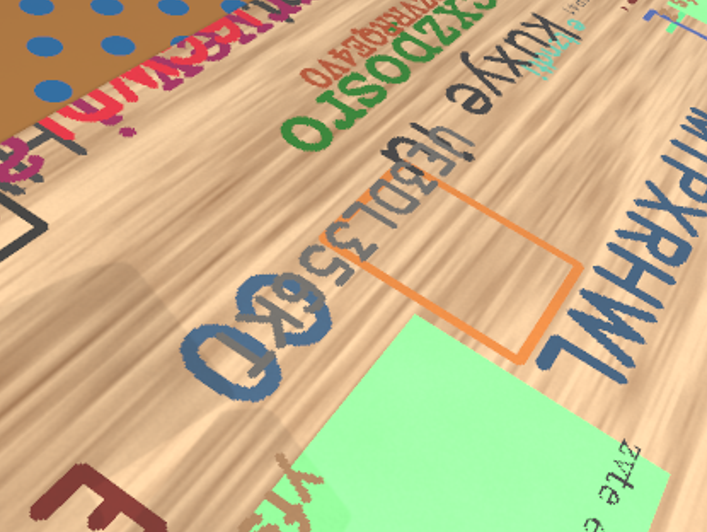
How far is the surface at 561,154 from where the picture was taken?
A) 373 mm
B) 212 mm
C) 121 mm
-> B) 212 mm
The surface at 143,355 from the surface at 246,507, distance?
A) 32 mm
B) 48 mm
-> A) 32 mm
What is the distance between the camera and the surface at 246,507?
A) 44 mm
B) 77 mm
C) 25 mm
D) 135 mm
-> D) 135 mm
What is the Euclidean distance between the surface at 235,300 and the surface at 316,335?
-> 16 mm
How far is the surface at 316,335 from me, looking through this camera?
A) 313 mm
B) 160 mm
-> B) 160 mm
